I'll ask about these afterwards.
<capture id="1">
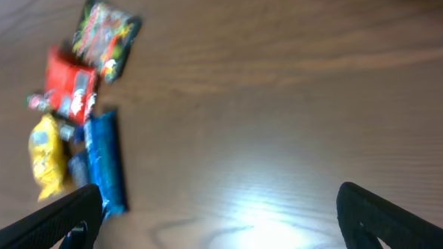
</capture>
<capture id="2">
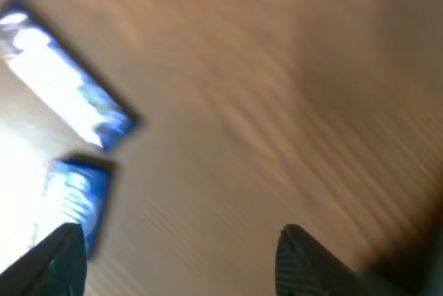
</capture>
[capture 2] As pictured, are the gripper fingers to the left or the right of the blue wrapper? Right
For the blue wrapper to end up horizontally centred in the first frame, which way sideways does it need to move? Right
